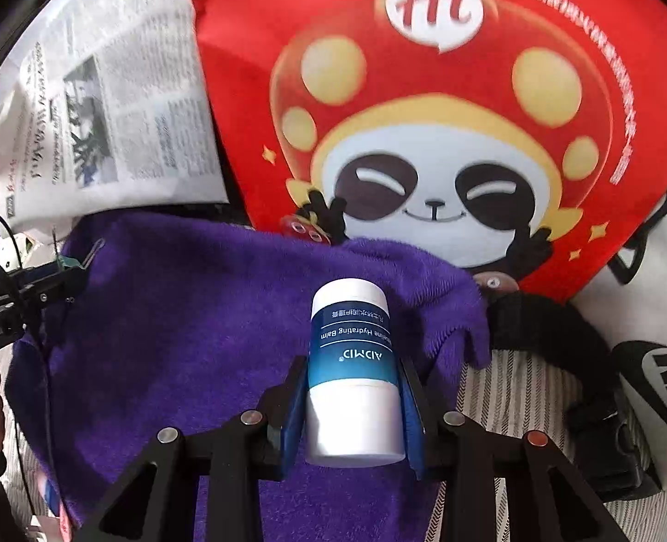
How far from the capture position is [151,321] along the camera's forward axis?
16.2 centimetres

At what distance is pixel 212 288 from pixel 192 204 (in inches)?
2.26

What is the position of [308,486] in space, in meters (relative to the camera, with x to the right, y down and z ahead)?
(-0.014, 0.103, 0.107)

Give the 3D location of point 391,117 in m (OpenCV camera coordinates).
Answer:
(0.021, -0.059, 0.096)

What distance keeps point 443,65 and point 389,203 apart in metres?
0.068

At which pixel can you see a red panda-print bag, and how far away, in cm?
(439, 117), 8.9 cm

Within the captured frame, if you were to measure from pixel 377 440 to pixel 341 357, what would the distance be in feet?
0.104

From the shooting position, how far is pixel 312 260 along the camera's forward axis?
14.7 centimetres

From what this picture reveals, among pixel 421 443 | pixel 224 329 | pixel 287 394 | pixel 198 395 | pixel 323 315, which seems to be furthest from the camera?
pixel 224 329

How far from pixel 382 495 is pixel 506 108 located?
0.171 m

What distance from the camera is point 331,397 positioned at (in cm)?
8.7

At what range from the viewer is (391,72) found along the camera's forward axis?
0.082 meters

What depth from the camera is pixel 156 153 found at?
5.49 inches

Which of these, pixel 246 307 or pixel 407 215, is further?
pixel 246 307

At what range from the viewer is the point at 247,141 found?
0.127 m

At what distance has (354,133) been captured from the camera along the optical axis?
106mm

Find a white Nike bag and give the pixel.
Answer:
(660, 347)

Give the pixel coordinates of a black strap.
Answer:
[554,329]

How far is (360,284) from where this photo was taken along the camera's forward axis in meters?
0.120

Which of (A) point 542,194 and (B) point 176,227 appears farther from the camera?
(B) point 176,227
